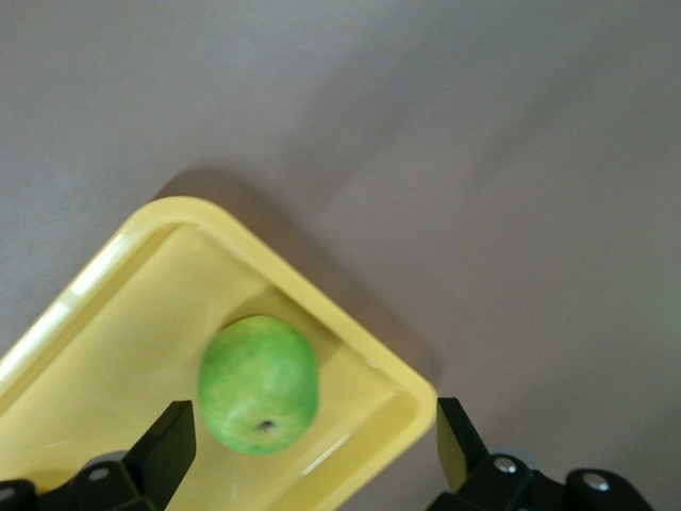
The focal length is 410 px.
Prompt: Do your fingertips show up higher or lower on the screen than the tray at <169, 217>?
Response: The fingertips are lower in the 2D image.

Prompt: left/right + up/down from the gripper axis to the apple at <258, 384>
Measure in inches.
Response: To center the apple at <258, 384> on the tool axis, the gripper moves 1.4 inches left and 0.8 inches down.

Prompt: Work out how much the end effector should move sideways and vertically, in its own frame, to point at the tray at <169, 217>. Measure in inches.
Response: The alignment correction needed for the tray at <169, 217> in the end effector's frame is 3.3 inches left and 2.9 inches up.

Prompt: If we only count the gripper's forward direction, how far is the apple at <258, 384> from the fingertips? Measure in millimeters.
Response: The remaining forward travel before the fingers are even with the apple at <258, 384> is 68 millimeters.

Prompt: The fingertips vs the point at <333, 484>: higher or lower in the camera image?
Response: The fingertips are higher in the camera image.

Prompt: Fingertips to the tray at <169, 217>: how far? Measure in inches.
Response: The tray at <169, 217> sits 5.2 inches from the gripper's fingertips.

